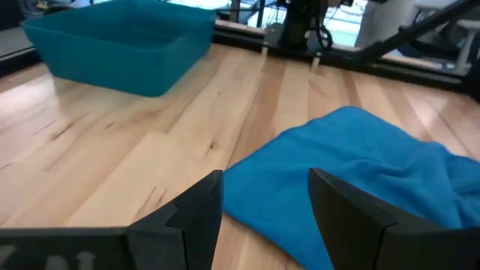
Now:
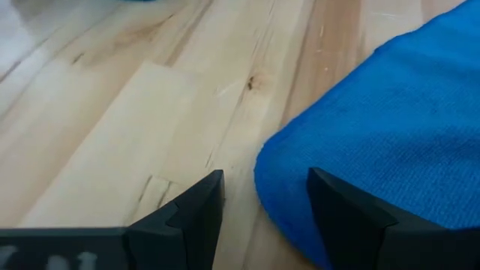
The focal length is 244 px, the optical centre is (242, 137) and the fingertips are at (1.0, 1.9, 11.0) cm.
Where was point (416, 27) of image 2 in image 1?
[303, 123]
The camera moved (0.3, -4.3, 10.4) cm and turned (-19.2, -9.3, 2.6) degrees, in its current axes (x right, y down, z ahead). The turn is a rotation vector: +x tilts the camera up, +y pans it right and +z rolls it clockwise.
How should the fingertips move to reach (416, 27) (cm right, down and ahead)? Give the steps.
Match in image 1: (303, 123)
Lens distortion: small
With the camera's turn undone = (303, 123) rotated by (19.2, 9.3, -2.6) degrees = (352, 28)
Shift in x = 352 - 416 = -64 px
Pixels from centre = 352 - 242 = 110 px
Depth = (focal length * move right - pixels from centre * move ahead) / shift = (244 * 0.3 - 110 * 10.4) / (-64) = (73.2 - 1144) / (-64) = -1070.8 / (-64) = 16.7 cm
Right of the camera ≈ 12.1 cm
Down from the camera ≈ -7.7 cm
Offset = (right, down, depth) - fingertips = (12.1, -7.7, 16.7) - (1.0, 1.9, 11.0) = (11.1, -9.6, 5.7) cm
Would the fingertips close on that exact spot? no
